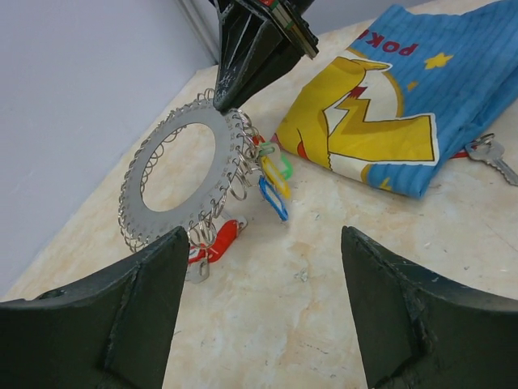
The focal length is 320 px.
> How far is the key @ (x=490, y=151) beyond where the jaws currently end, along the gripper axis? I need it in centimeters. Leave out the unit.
10
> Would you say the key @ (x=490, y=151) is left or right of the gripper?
right
